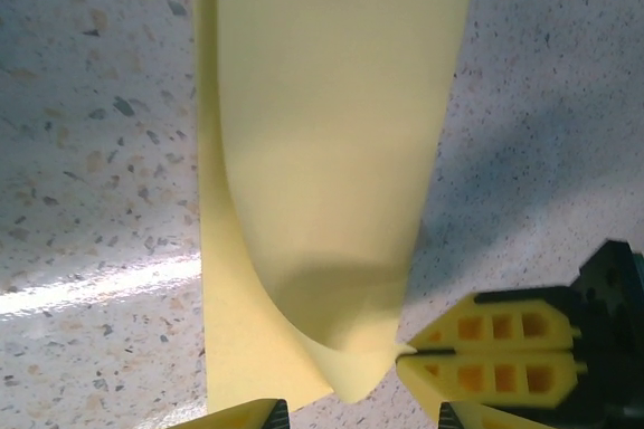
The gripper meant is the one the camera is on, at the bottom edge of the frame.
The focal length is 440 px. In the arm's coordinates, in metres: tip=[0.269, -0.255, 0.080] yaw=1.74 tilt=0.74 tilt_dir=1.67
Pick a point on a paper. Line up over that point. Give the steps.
Paper: at (337, 78)
Where the gripper would land: (216, 285)
Offset right in the picture: about 0.050 m
Offset up in the picture: about 0.057 m
Picture right, in the arm's axes = (cos(yaw), sin(yaw)) = (cos(1.74), sin(1.74)) = (-0.168, 0.986)
Picture up, in the arm's axes = (-sin(yaw), cos(yaw)) = (-0.986, -0.168)
Move = offset right * picture right + offset up * picture up = 0.050 * (-0.168, 0.986) + 0.057 * (-0.986, -0.168) = (-0.065, 0.040) m
Goal = tip + move = (0.269, -0.255) + (-0.065, 0.040) = (0.204, -0.215) m
Length of the move = sqrt((-0.065)^2 + 0.040^2) = 0.076 m
Lined up already (within 0.02 m)? 0.076 >= 0.02, so no
